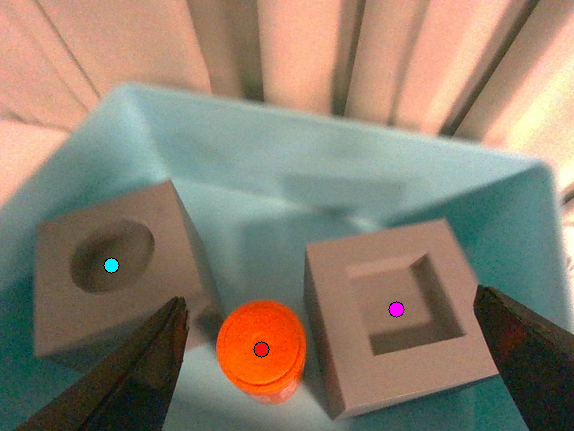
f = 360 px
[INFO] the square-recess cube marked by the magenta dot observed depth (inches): 7.7
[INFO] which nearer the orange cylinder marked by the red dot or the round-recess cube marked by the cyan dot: orange cylinder
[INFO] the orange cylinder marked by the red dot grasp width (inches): 1.8
